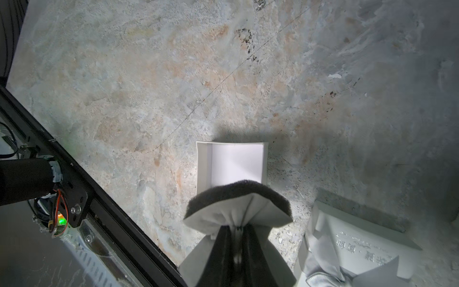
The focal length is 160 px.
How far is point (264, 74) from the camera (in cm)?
18.2
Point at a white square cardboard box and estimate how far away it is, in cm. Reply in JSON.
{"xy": [235, 163], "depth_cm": 19.1}
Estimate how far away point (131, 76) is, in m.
0.242
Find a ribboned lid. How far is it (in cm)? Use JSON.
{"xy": [360, 245], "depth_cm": 13.2}
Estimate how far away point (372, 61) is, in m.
0.151
